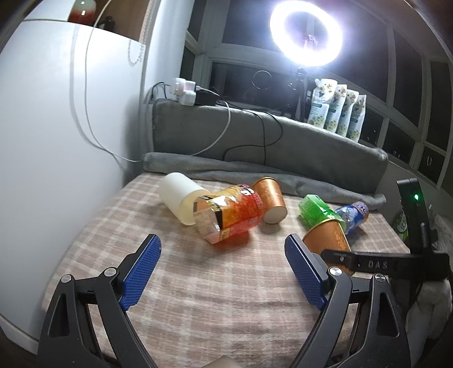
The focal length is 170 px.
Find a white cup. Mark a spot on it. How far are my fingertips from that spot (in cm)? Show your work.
Where the fingertips would meet: pixel (222, 233), depth ≈ 13.1 cm
White cup: pixel (177, 190), depth ≈ 29.8 cm
Ahead = object depth - fingertip depth = 29.8 - 13.1 = 16.7 cm
Right of the fingertips ≈ -8.1 cm
Down from the fingertips ≈ -3.0 cm
Distance = √(ahead² + right² + down²) = √(16.7² + (-8.1)² + (-3.0)²) = 18.8 cm
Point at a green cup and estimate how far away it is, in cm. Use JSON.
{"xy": [315, 211], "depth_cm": 33.0}
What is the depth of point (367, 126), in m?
1.052
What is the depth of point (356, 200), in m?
0.441
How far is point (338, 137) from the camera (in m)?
0.436
